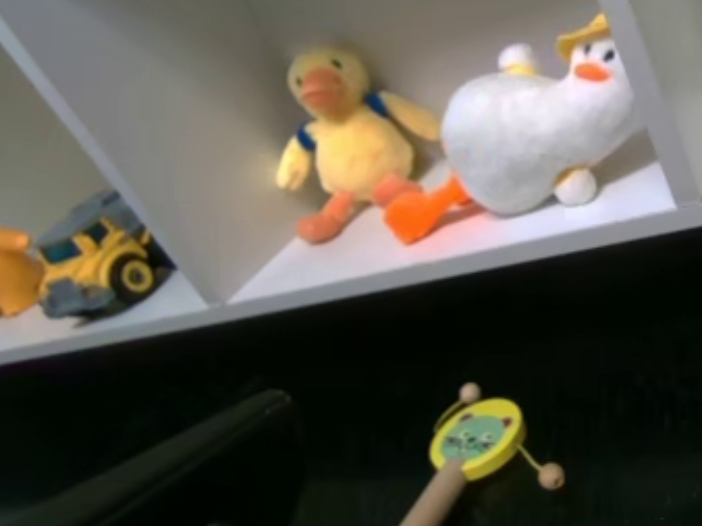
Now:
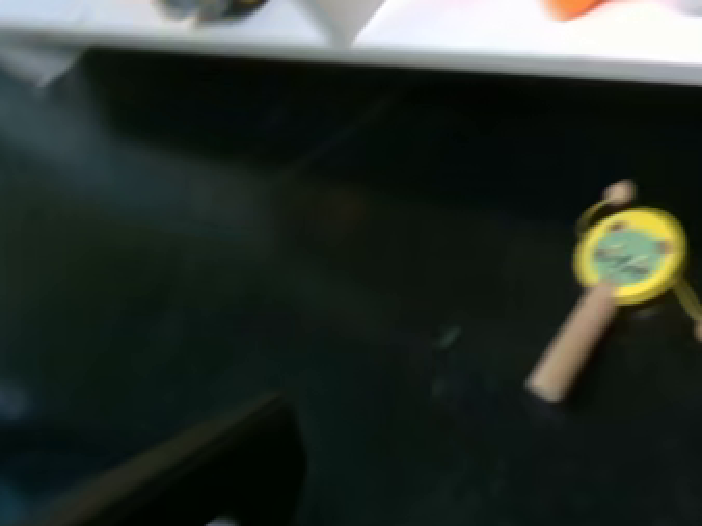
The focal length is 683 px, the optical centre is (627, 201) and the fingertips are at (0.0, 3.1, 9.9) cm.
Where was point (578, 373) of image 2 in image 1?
out of view
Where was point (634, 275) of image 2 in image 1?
[481, 449]
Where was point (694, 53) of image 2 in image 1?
[505, 238]
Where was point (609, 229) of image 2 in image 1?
[460, 420]
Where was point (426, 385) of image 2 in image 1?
out of view
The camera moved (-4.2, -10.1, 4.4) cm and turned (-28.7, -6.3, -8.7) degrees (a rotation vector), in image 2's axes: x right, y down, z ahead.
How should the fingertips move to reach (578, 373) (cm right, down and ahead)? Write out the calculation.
In image 1: out of view, so can't triangulate
Estimated depth ≈ 31.3 cm
Right of the camera = (x − centre x) × depth / focal length = (578 − 627) × 31.3 / 683 = -2.2 cm
Down from the camera = (y − centre y) × depth / focal length = (373 − 201) × 31.3 / 683 = 7.9 cm
Offset = (right, down, depth) − fingertips = (-2.2, 7.9, 31.3) − (0.0, 3.1, 9.9) = (-2.2, 4.8, 21.4) cm
Between the fingers? no
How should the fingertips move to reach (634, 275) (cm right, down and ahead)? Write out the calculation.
In image 1: (481, 449)
Lens distortion: small
Corrected for the turn = (481, 449) rotated by (28.7, 6.3, 8.7) degrees = (556, 78)
Shift in y = 78 − 275 = -197 px
Pixels from centre = 78 − 201 = -123 px
Depth = (focal length × move down − pixels from centre × move ahead) / shift = (683 × (-10.1) − (-123) × 4.4) / (-197) = (-6898.3 − (-541.2)) / (-197) = -6357.1 / (-197) = 32.3 cm
Right of the camera = (x − centre x) × depth / focal length = (634 − 627) × 32.3 / 683 = 0.3 cm
Down from the camera = (y − centre y) × depth / focal length = (275 − 201) × 32.3 / 683 = 3.5 cm
Offset = (right, down, depth) − fingertips = (0.3, 3.5, 32.3) − (0.0, 3.1, 9.9) = (0.3, 0.4, 22.4) cm
Between the fingers? no
